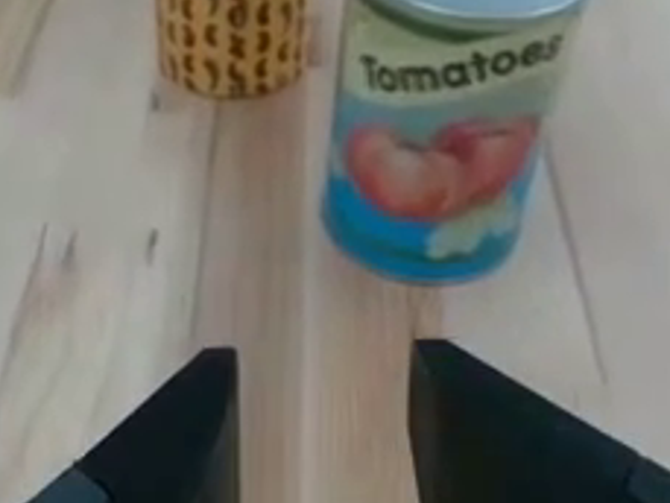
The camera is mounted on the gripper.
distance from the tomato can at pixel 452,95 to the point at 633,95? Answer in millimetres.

160 millimeters.

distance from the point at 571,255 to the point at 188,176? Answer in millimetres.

133 millimeters.

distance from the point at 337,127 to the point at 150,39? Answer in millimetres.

138 millimeters.

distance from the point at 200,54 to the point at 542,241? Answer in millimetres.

143 millimeters.

